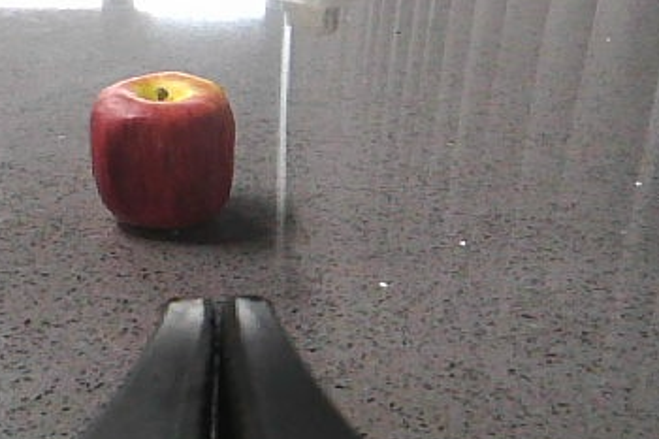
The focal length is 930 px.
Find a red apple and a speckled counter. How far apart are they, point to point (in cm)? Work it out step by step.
Red apple: pixel (160, 153), depth ≈ 41.1 cm
Speckled counter: pixel (522, 274), depth ≈ 39.6 cm
Offset in the image plane ≈ 16.2 cm
Depth offset = 41.1 − 39.6 = 1.5 cm
Total distance = √(offset in the image plane² + depth offset²) = √(16.2² + 1.5²) = 16.3 cm
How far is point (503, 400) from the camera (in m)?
0.315
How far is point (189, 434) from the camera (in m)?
0.086
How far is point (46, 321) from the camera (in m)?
0.354
